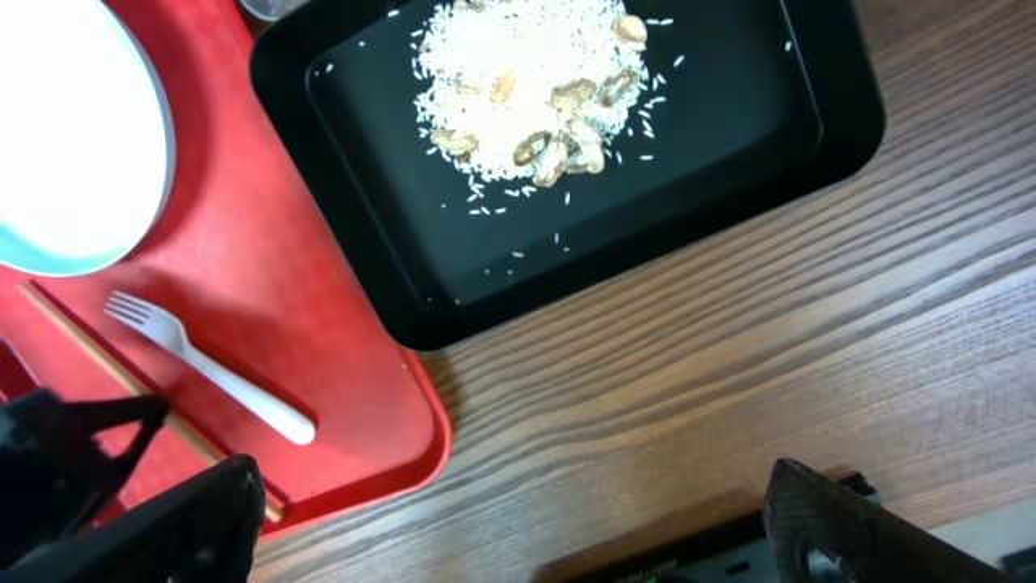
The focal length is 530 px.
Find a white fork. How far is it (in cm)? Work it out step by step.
Location: (127, 308)
Endpoints: (112, 294), (312, 434)
Size in the image = sqrt((312 - 112)^2 + (434 - 294)^2) = 244 px
Physical size ≈ 16.4 cm
Depth = focal length * physical size / size in the image = 530 * 16.4 / 244 = 35.6 cm
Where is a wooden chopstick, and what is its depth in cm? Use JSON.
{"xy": [178, 423], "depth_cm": 37.3}
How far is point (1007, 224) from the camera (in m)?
0.282
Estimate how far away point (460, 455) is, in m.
0.359
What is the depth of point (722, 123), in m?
0.280
